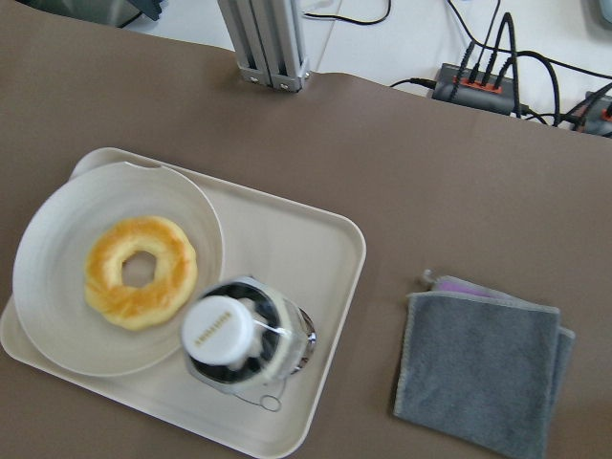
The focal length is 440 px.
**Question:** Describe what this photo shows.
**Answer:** A brown table holds a pale tray with a shallow bowl, a ring-shaped bread and a clear container with a white lid. Grey cloths lie to the right of the tray. Beyond the table's far edge are a metal post and dark devices with black cables plugged in.

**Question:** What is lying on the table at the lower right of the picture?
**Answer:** It is a grey cloth, with another cloth partly showing beneath it.

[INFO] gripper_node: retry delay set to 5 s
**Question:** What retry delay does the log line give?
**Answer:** The retry delay is 5 s.

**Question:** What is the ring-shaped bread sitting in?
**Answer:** A round, off-white bowl

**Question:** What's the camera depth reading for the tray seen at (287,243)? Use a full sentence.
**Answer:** The tray seen at (287,243) has a depth from the camera of 42 centimetres.

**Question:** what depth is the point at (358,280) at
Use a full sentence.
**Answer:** The point at (358,280) is at a depth of 41 centimetres.

